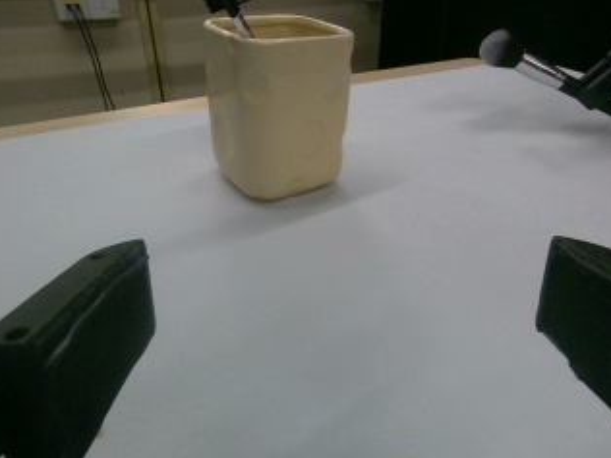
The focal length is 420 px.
the spot at (596,232) camera distance = 285 millimetres
range the spot at (497,424) to the spot at (294,238) = 149 millimetres
camera proximity the spot at (8,213) vs the spot at (497,424) = the spot at (497,424)
farther of the spot at (66,356) and the spot at (294,238) = the spot at (294,238)
